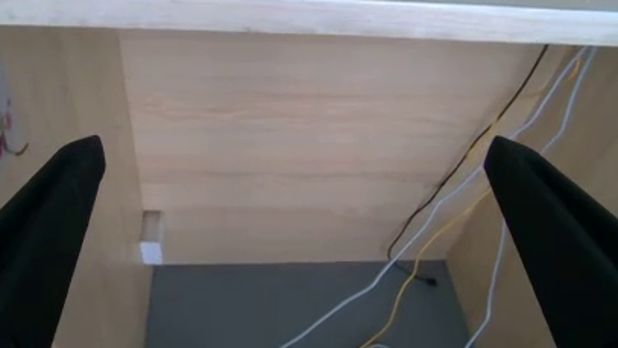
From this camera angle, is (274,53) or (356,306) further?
(356,306)

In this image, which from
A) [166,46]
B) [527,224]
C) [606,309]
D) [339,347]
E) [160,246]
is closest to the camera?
[606,309]

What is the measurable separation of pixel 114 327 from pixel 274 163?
0.414 m

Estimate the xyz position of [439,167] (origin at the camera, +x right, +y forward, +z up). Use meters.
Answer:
(0.258, 1.041, 0.011)

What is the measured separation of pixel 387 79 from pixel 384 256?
0.532 meters

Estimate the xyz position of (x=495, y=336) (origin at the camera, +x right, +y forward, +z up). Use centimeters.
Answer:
(38.9, 109.9, -34.4)

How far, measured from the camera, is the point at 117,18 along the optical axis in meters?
0.234

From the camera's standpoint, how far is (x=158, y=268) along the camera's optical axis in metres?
1.125

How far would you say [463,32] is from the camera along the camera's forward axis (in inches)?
10.36

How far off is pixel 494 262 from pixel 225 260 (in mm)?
594

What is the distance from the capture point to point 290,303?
1.138 metres

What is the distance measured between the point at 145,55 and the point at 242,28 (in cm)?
55.8

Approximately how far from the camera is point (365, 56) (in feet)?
2.708

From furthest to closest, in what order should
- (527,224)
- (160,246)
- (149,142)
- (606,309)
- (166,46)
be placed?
(160,246)
(149,142)
(166,46)
(527,224)
(606,309)

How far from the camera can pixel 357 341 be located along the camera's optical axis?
3.660ft

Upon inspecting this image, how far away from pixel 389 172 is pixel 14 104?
781 millimetres

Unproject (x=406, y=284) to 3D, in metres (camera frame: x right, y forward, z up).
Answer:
(0.225, 1.216, -0.264)

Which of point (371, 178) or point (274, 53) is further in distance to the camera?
point (371, 178)

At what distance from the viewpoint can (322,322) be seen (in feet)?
3.688

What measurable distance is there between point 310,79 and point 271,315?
0.552 metres

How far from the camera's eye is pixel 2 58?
33.3 cm

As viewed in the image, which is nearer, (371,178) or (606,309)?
(606,309)

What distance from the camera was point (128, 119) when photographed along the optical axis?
2.664ft
